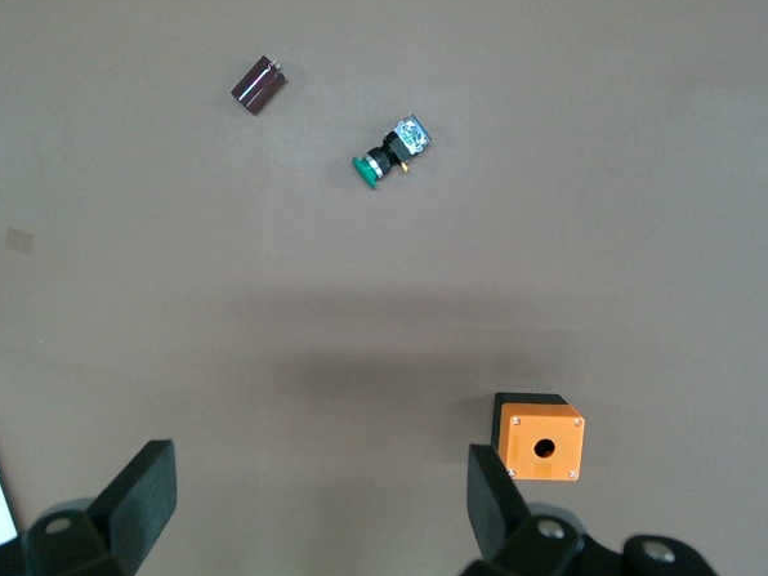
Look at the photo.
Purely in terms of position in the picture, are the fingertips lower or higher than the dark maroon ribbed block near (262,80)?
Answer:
In the picture, the fingertips appear lower than the dark maroon ribbed block near (262,80).
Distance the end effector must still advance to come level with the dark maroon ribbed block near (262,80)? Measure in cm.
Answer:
Still 36.6 cm.
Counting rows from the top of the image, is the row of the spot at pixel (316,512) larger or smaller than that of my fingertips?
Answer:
The row number is larger for the spot at pixel (316,512).
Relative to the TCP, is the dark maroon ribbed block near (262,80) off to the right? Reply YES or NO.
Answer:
NO
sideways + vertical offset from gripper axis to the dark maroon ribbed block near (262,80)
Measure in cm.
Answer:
Shift 8.3 cm left and 21.3 cm up.
